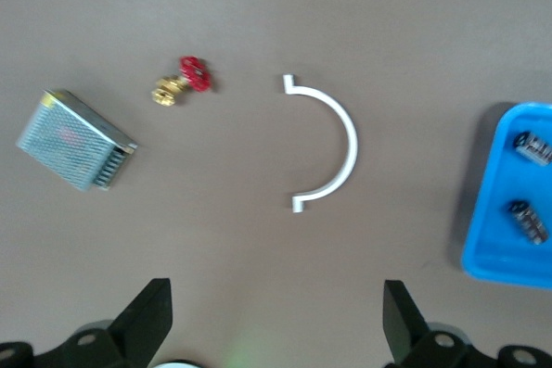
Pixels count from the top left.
[request] To drag a cursor across this photo from the red valve to the white curved bracket, which way would you move the mouse, right or left?
[reply] Right.
[request] If the arm must approach the white curved bracket from the side without crossing over the red valve in the image, should it come from the right or left?
[reply] Right.
